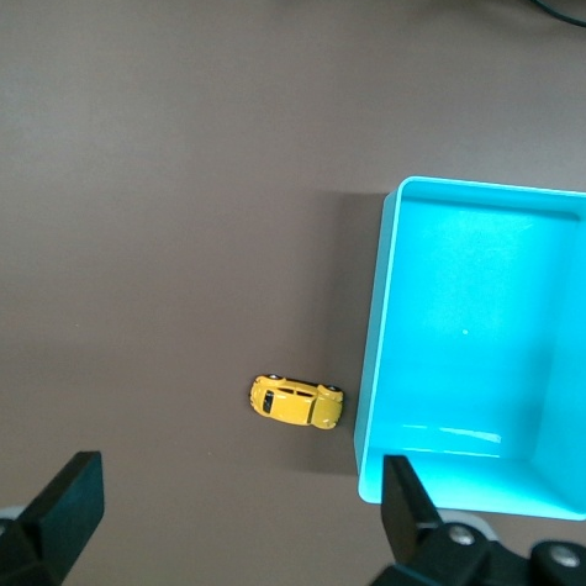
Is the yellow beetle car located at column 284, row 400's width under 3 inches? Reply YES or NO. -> YES.
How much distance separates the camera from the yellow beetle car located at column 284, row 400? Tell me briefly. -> I'd estimate 21.0 inches.
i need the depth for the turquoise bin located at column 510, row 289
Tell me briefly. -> Approximately 21.2 inches.
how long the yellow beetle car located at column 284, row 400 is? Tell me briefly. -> I'd say 4.1 inches.
